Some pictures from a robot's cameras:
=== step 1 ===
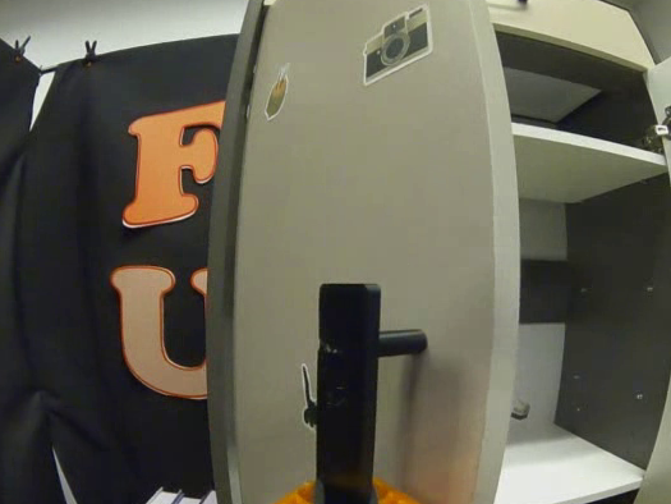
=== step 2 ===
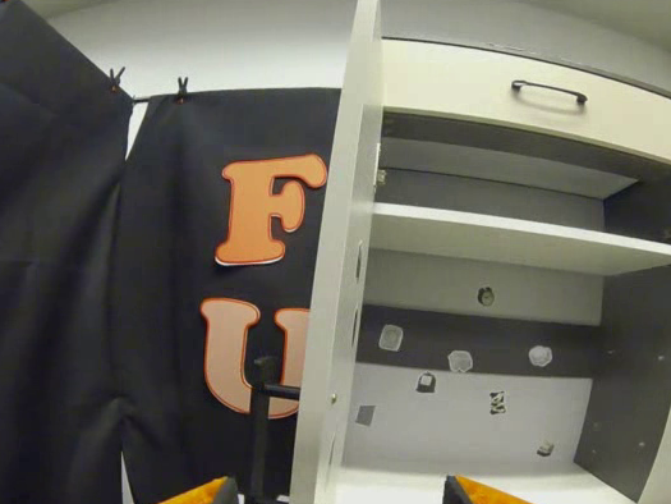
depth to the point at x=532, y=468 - 56.0 centimeters
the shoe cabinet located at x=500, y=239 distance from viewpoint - 46.2 centimeters
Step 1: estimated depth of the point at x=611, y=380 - 42.1 centimeters
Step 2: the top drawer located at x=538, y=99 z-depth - 44.5 centimeters
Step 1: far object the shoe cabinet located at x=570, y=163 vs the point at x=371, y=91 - the shoe cabinet located at x=570, y=163
